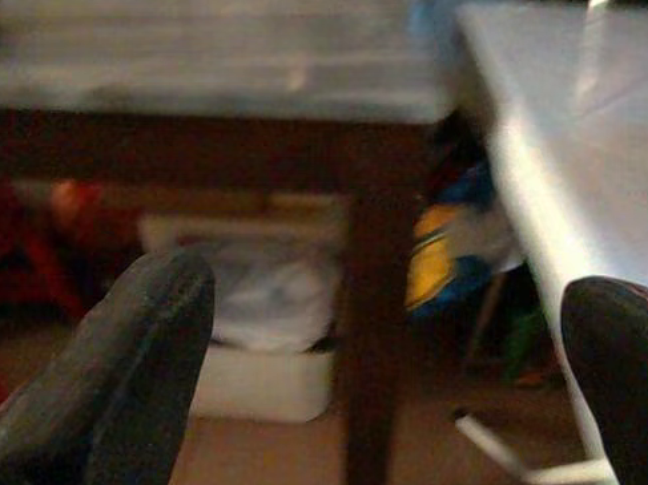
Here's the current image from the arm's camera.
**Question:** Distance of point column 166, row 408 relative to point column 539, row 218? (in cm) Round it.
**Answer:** 24

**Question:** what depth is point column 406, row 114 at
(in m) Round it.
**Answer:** 0.36

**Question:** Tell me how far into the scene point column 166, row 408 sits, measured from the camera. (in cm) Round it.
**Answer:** 8

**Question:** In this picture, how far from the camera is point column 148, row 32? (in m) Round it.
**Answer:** 0.48

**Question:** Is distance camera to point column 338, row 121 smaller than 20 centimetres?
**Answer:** Nope.

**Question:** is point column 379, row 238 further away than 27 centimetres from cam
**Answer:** Yep.

